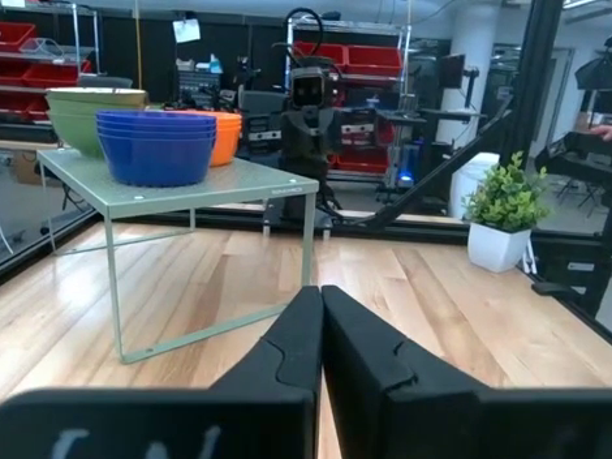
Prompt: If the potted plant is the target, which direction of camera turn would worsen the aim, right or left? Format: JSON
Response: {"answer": "left"}

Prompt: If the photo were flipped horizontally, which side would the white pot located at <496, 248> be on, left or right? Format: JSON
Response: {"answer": "left"}

